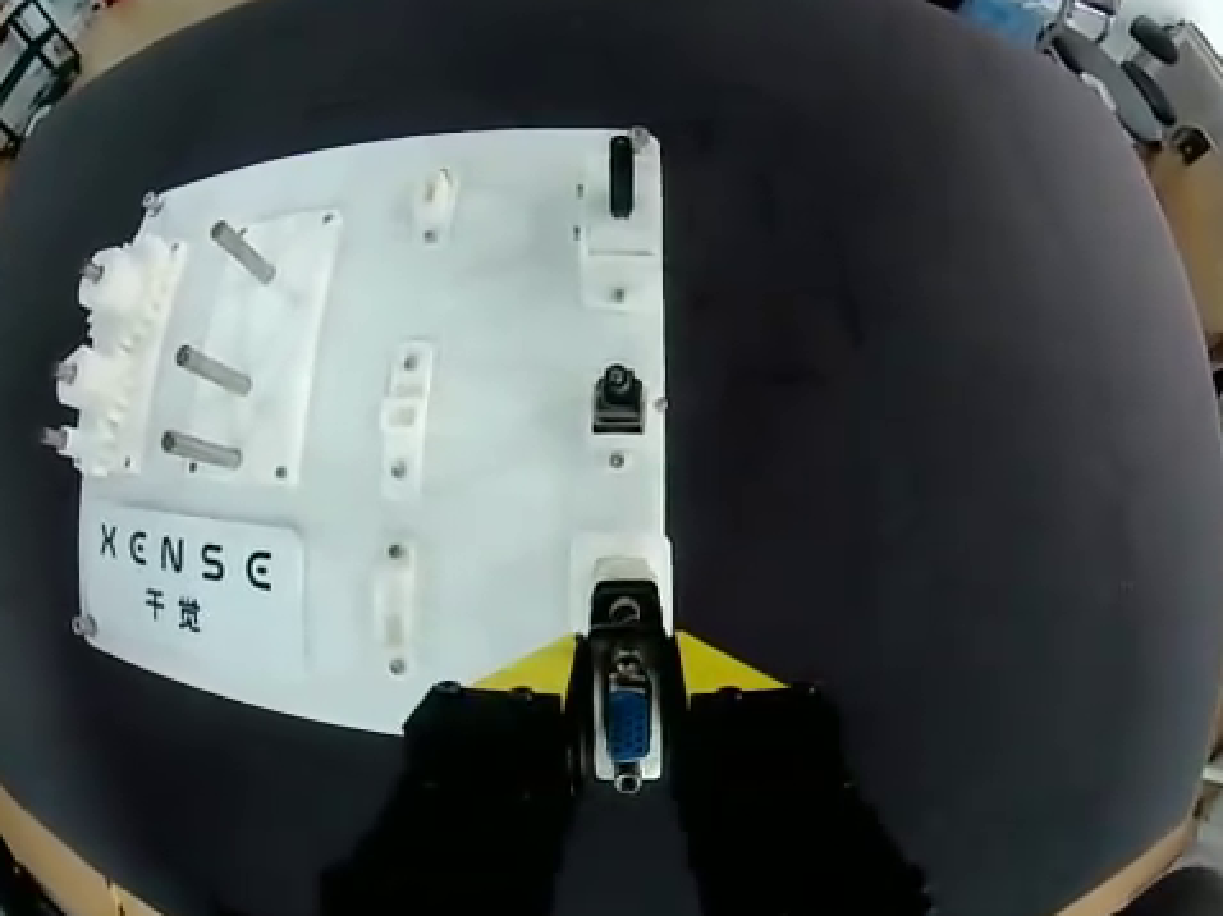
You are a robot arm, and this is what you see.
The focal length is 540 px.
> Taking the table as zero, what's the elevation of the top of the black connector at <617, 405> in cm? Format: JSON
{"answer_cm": 3}
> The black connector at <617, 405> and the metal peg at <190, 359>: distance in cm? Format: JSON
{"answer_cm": 15}
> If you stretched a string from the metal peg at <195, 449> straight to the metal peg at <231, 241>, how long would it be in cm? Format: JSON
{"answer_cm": 8}
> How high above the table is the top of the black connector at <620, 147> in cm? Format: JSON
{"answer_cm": 6}
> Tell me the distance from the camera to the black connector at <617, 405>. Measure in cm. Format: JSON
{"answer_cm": 17}
